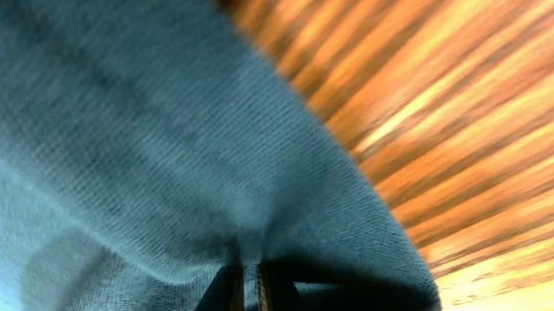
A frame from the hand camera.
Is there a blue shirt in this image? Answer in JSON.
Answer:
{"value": true}
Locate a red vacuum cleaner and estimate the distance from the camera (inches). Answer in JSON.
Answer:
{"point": null, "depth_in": null}
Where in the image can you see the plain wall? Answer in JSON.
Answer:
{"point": null}
